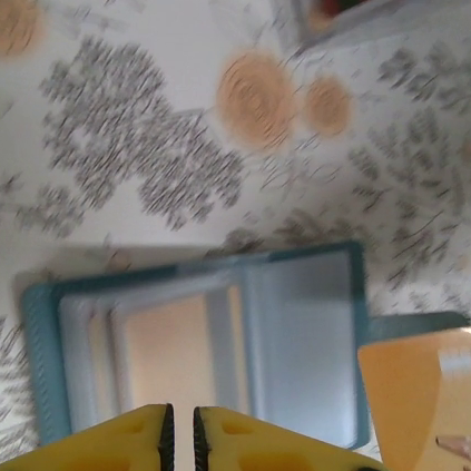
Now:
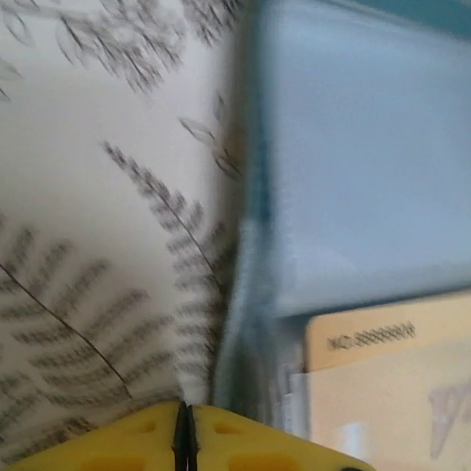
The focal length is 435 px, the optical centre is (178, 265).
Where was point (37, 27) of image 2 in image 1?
[3, 214]
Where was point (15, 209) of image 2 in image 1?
out of view
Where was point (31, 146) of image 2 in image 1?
[1, 275]
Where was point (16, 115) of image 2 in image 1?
out of view
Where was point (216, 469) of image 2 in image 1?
on the gripper
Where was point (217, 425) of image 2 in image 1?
on the gripper
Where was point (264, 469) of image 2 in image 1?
on the gripper
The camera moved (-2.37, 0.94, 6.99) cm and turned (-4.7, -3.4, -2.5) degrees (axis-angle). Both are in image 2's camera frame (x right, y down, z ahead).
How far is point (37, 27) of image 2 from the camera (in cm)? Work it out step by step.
Match in image 1: (3, 214)
Lens distortion: small
Without the rotation = (3, 214) rotated by (4.7, 3.4, 2.5) degrees = (33, 172)
Parallax in y = 172 - 27 = 145 px
Pixels from centre = 172 - 265 = -93 px
Depth = (focal length * move down - pixels from centre * move ahead) / parallax = (435 * 0.94 - (-93) * 6.99) / 145 = (408.9 - (-650.07)) / 145 = 1058.97 / 145 = 7.3 cm
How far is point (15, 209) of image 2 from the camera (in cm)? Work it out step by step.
Match in image 1: out of view, so can't triangulate
Estimated depth ~ 7.5 cm
